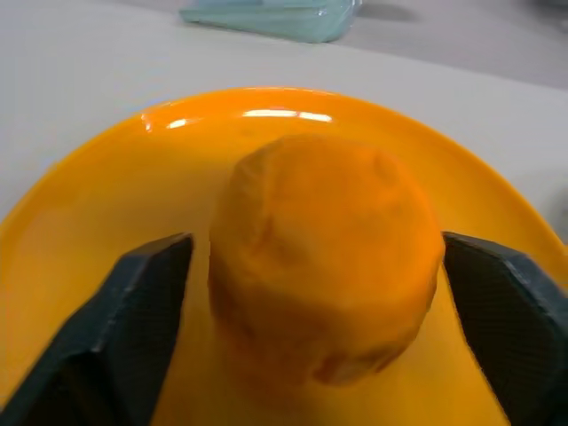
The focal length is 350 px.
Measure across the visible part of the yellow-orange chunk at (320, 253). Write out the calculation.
Actual size ≈ 6.5 cm
Opposite edges: (287, 135), (356, 381)
Size in pixels = √((356 - 287)² + (381 - 135)²) = 255 px
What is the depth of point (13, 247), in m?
0.113
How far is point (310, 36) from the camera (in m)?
0.271
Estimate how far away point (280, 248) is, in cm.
7.1
